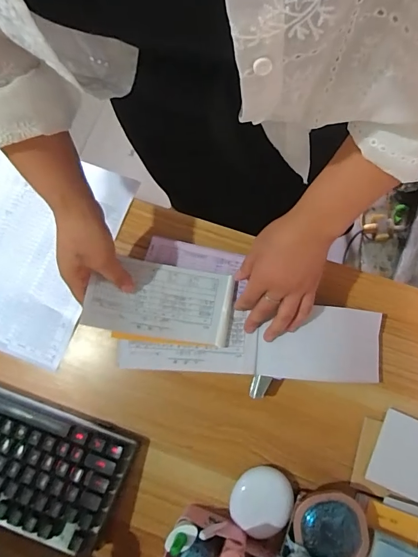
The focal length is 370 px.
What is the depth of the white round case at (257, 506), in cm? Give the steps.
Endpoints: (262, 465), (262, 539)
Real span ≈ 9.1 cm
Span in the image = 539 − 465 = 74 px
Distance from the camera = focal length × real span / span in the image = 370 × 9.1 / 74 = 45.5 cm
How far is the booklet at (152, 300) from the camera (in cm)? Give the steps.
Endpoints: (85, 292), (231, 318)
Real span ≈ 18.5 cm
Span in the image = √((231 − 85)² + (318 − 292)²) = 148 px
Distance from the camera = focal length × real span / span in the image = 370 × 18.5 / 148 = 46.2 cm
